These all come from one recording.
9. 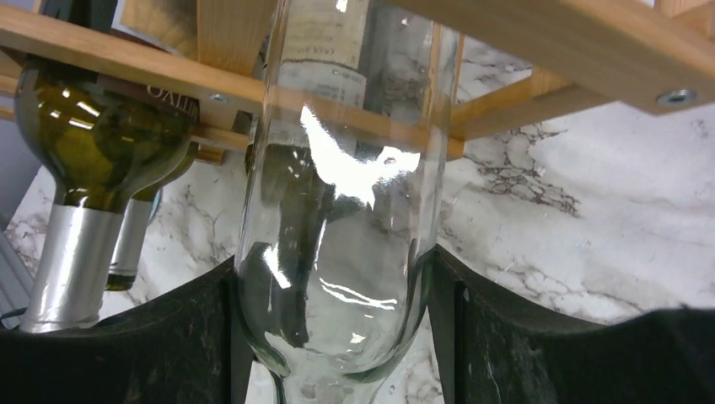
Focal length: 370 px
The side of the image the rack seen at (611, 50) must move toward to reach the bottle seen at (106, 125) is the left.
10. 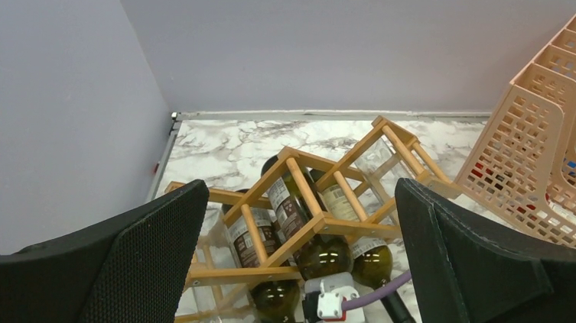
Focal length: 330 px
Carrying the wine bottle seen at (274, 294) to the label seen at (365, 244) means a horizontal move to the right in the frame.
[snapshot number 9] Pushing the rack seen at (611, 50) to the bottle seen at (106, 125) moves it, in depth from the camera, farther
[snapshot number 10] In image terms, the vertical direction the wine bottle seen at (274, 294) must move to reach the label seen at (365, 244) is up.
